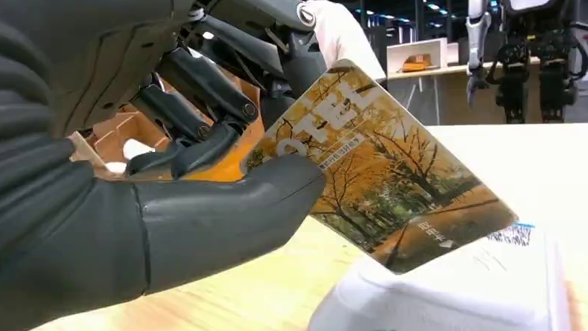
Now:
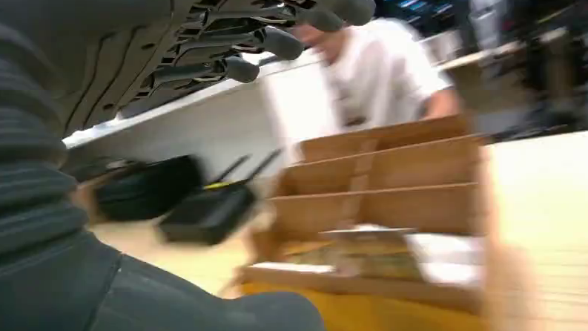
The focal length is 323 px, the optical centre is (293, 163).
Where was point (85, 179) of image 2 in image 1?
hidden
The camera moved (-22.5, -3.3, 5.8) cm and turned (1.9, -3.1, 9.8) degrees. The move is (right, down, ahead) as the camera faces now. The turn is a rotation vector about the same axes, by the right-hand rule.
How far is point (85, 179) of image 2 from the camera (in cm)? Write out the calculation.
In image 1: hidden, so can't triangulate
Depth ~ 105.0 cm
